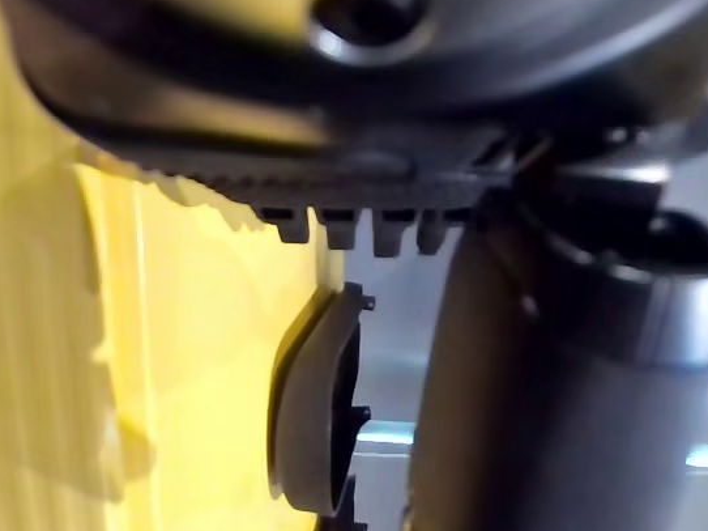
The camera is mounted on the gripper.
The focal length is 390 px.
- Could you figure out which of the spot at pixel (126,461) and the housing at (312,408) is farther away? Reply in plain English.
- Of the spot at pixel (126,461) and the housing at (312,408), the one farther from the camera is the housing at (312,408).
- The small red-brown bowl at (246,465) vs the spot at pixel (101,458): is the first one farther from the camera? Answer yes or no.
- This photo doesn't show any small red-brown bowl.
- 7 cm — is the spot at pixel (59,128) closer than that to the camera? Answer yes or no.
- No.
